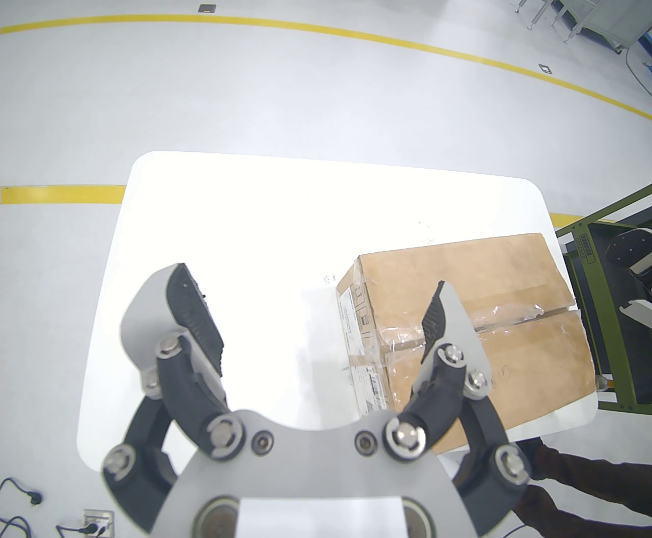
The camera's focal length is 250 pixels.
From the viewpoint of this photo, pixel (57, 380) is 84.1 centimeters away.
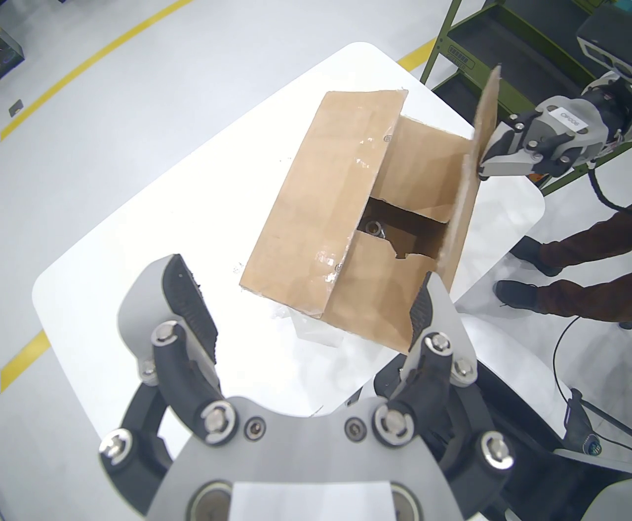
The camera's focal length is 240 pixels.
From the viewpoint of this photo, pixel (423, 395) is 6.7 centimeters away.
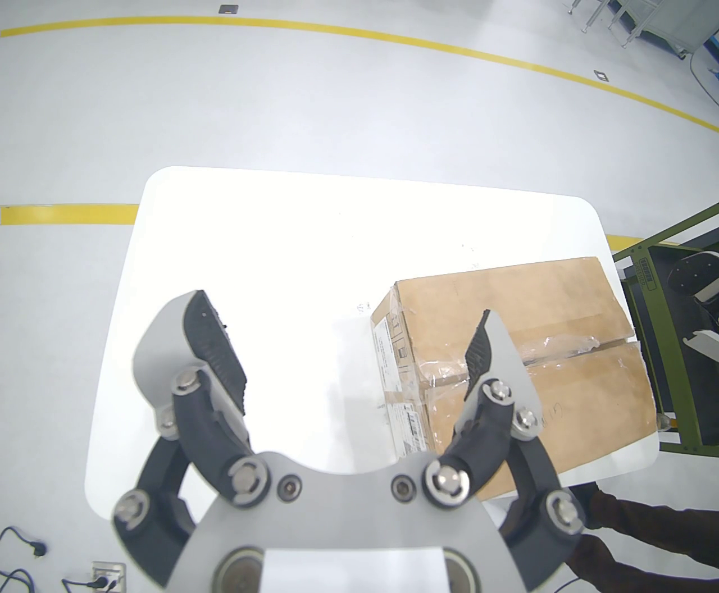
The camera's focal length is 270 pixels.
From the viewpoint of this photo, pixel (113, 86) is 128.5 centimeters away.
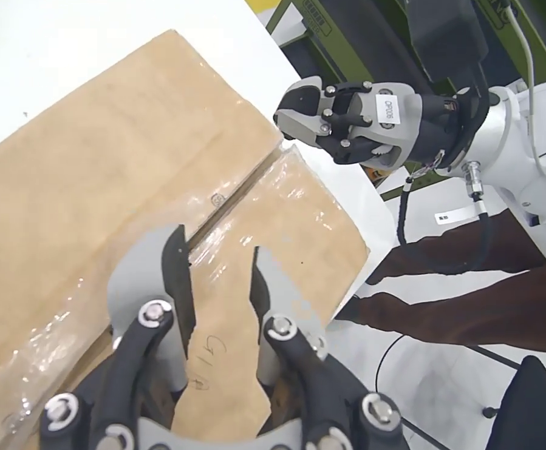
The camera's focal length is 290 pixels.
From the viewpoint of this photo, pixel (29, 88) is 29.4 centimeters away.
